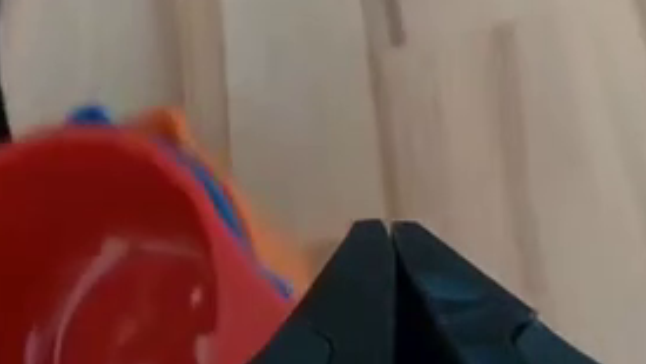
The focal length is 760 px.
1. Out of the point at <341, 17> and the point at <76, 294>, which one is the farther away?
point at <341, 17>
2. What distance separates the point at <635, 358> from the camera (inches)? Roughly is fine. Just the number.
7
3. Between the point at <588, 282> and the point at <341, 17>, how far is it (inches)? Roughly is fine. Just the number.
4
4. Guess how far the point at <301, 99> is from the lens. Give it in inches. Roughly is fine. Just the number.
8
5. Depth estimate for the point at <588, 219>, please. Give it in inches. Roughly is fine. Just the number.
7
